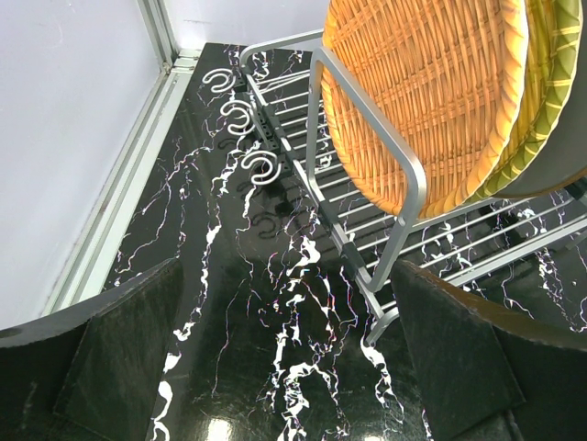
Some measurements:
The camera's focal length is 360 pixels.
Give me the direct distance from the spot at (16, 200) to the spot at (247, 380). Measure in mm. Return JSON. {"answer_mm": 319}
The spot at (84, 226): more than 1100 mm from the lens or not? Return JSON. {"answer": false}
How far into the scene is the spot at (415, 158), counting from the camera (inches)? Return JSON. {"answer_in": 8.0}
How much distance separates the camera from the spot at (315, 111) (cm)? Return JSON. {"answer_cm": 32.8}
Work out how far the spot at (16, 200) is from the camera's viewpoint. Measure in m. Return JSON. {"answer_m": 0.389}
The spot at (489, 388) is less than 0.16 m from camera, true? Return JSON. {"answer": true}
